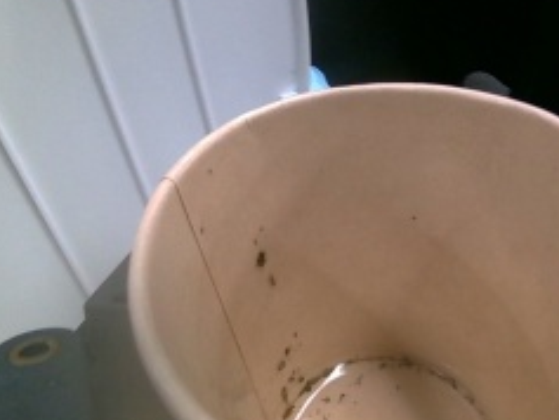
the point at x=392, y=208 depth: 12.0 cm
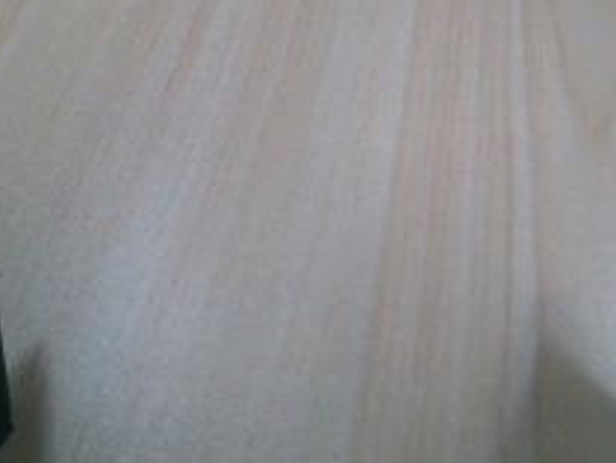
the point at x=193, y=449 depth: 9.1 cm
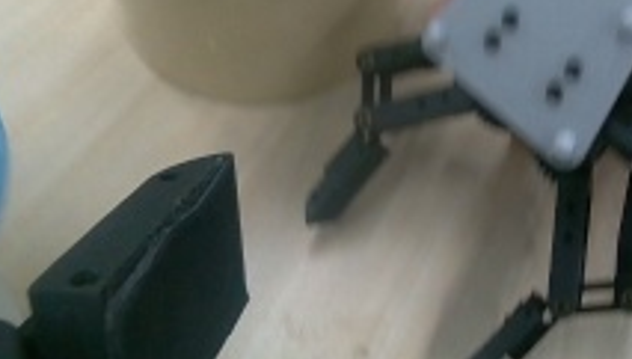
the point at x=191, y=134 depth: 29.1 cm
